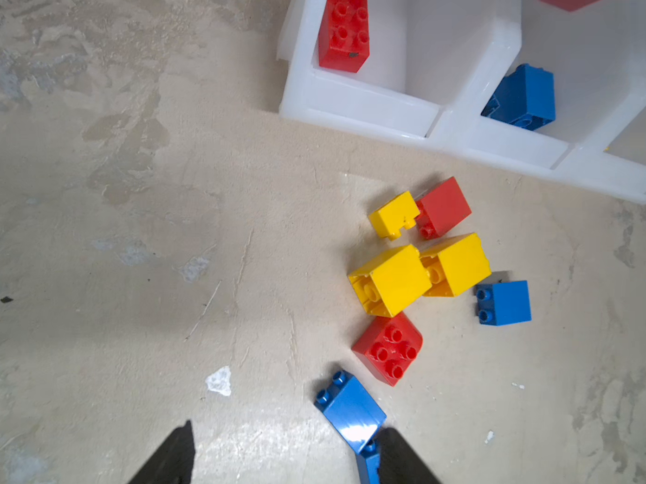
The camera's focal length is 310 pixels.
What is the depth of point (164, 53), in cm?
20.5
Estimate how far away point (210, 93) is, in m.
0.212
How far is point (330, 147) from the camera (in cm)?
23.5
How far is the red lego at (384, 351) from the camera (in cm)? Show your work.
Physical size ≈ 4.5 cm
Endpoints: (370, 370), (410, 320)
Size in the image = √((410 − 370)² + (370 − 320)²) = 64 px
Distance = focal length × physical size / size in the image = 310 × 4.5 / 64 = 21.8 cm
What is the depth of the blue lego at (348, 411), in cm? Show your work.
Physical size ≈ 3.2 cm
Endpoints: (332, 425), (369, 394)
Size in the image = √((369 − 332)² + (425 − 394)²) = 48 px
Distance = focal length × physical size / size in the image = 310 × 3.2 / 48 = 20.7 cm
